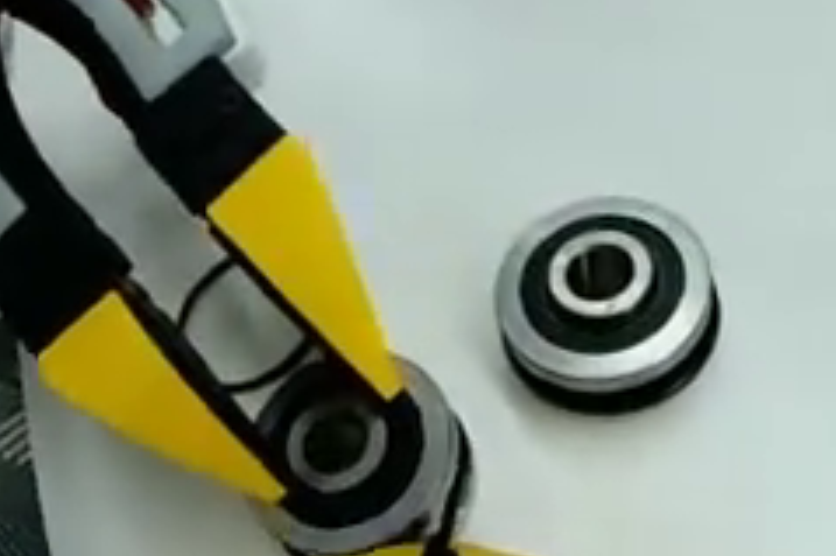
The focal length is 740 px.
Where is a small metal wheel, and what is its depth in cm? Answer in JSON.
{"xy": [606, 295], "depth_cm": 13.6}
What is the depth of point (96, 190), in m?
0.236
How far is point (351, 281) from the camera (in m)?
0.126
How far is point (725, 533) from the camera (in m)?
0.114
